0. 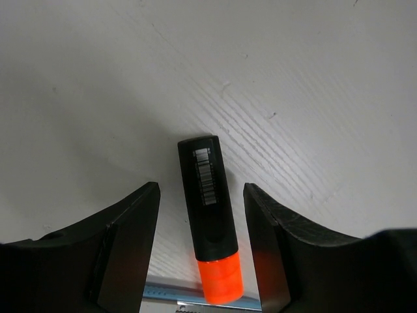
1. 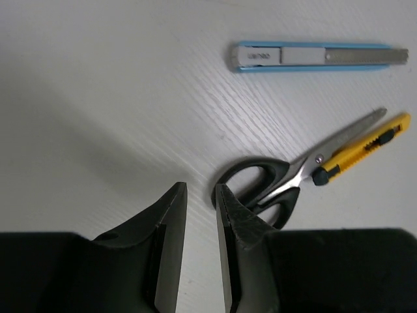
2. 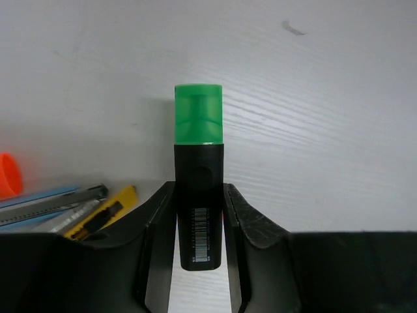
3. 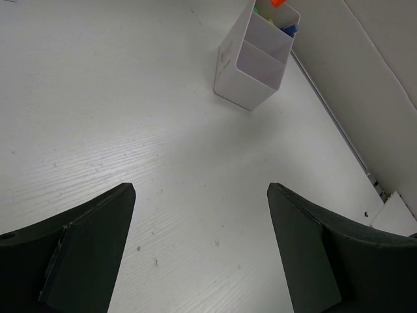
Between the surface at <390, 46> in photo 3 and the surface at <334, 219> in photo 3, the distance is 664 mm.
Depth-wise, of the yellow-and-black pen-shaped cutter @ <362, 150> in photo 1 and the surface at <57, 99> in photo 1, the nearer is the surface at <57, 99> in photo 1.
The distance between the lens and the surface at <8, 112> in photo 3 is 287 mm.
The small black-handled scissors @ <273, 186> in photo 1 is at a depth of 182 mm.
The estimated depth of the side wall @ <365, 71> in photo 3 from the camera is 622 mm.
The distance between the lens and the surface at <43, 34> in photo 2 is 155 mm.
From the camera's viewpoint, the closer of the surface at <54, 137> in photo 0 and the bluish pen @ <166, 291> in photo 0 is the surface at <54, 137> in photo 0.
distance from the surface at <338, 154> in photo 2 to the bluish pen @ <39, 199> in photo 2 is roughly 213 mm
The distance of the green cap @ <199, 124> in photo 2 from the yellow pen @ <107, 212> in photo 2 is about 87 mm.
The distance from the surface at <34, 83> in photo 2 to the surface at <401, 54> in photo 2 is 268 mm.
